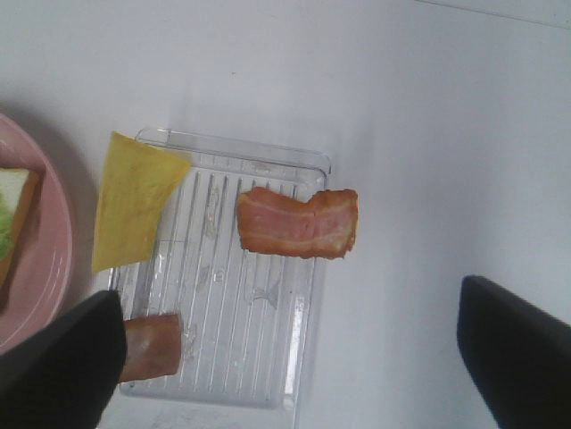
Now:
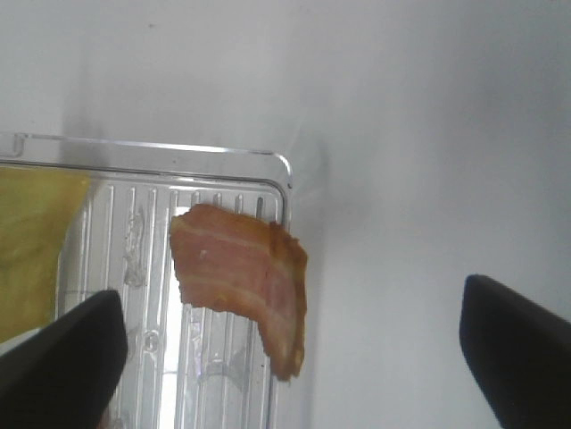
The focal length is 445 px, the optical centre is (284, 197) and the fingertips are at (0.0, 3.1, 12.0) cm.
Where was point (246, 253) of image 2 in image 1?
[287, 219]
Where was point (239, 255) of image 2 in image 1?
[282, 220]
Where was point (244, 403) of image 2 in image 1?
[277, 316]
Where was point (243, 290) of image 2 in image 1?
[284, 241]
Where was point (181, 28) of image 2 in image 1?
[252, 75]
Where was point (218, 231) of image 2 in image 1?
[268, 204]
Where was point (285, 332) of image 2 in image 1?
[338, 238]
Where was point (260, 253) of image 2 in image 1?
[297, 218]
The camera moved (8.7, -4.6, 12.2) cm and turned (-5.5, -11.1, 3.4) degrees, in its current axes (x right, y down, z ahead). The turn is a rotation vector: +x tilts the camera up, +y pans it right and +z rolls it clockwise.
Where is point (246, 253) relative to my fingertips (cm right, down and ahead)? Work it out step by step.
In image 1: (287, 219)
Lens distortion: small
Without the rotation = (287, 219) rotated by (5.5, 11.1, -3.4) degrees = (374, 173)
Parallax in x = 374 - 246 = 128 px
Pixels from centre = 374 - 284 = 90 px
Depth = (focal length * move right - pixels from centre * move ahead) / parallax = (445 * 8.7 - 90 * 12.2) / 128 = (3871.5 - 1098) / 128 = 2773.5 / 128 = 21.7 cm
Right of the camera = (x - centre x) * depth / focal length = (246 - 284) * 21.7 / 445 = -1.9 cm
Down from the camera = (y - centre y) * depth / focal length = (253 - 197) * 21.7 / 445 = 2.7 cm
Offset = (right, down, depth) - fingertips = (-1.9, 2.7, 21.7) - (0.0, 3.1, 12.0) = (-1.9, -0.4, 9.7) cm
Between the fingers? no
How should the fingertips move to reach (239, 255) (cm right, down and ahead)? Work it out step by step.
In image 1: (282, 220)
Lens distortion: small
Without the rotation = (282, 220) rotated by (5.5, 11.1, -3.4) degrees = (369, 175)
Parallax in x = 369 - 239 = 130 px
Pixels from centre = 369 - 284 = 85 px
Depth = (focal length * move right - pixels from centre * move ahead) / parallax = (445 * 8.7 - 85 * 12.2) / 130 = (3871.5 - 1037) / 130 = 2834.5 / 130 = 21.8 cm
Right of the camera = (x - centre x) * depth / focal length = (239 - 284) * 21.8 / 445 = -2.2 cm
Down from the camera = (y - centre y) * depth / focal length = (255 - 197) * 21.8 / 445 = 2.8 cm
Offset = (right, down, depth) - fingertips = (-2.2, 2.8, 21.8) - (0.0, 3.1, 12.0) = (-2.2, -0.3, 9.8) cm
Between the fingers? no
